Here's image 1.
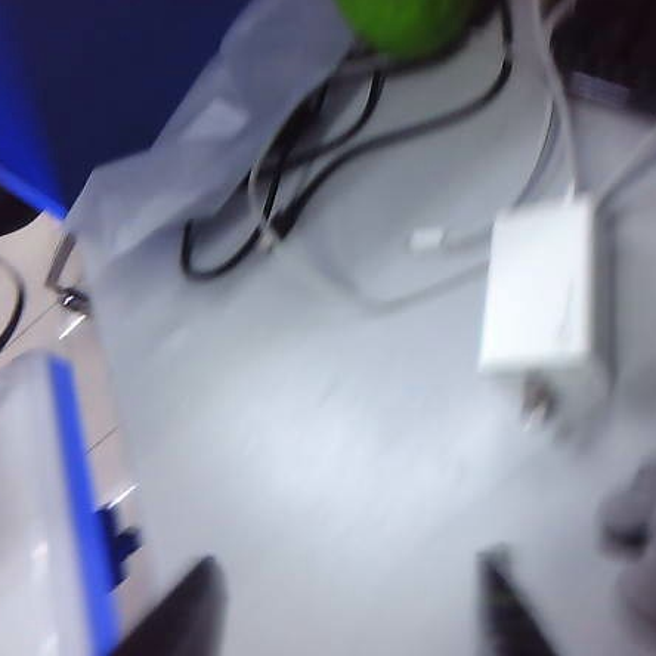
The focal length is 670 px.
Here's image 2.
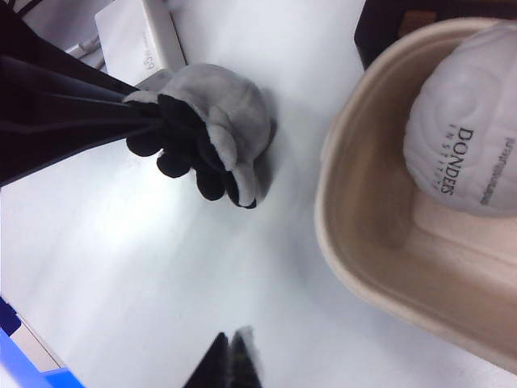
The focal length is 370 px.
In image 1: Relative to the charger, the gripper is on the left.
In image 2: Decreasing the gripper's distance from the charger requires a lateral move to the left.
